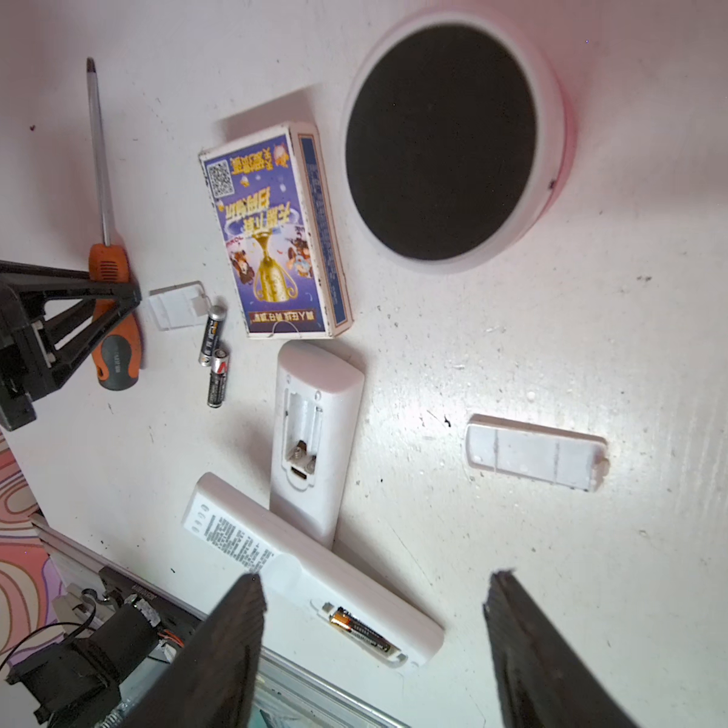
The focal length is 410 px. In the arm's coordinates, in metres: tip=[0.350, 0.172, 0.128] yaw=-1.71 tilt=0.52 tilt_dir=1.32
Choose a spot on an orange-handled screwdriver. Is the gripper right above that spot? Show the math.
Orange-handled screwdriver: pixel (116, 357)
Going straight down, the gripper lands at: (495, 388)
Offset right in the image ≈ -0.260 m
Offset up in the image ≈ -0.029 m, ignoring height (the point only appears above the landing spot because of the viewpoint)
Image right, in the arm's axes = (cos(yaw), sin(yaw)) = (cos(-1.71), sin(-1.71)) = (-0.139, -0.990)
Image up, in the arm's axes = (-sin(yaw), cos(yaw)) = (0.990, -0.139)
Move = offset right * image right + offset up * image up = -0.260 * (-0.139, -0.990) + (-0.029) * (0.990, -0.139) = (0.007, 0.261) m
Goal = tip + move = (0.350, 0.172) + (0.007, 0.261) = (0.357, 0.433) m
Distance to move = sqrt(0.007^2 + 0.261^2) = 0.261 m
Lined up (within 0.02 m)? 0.261 >= 0.02, so no
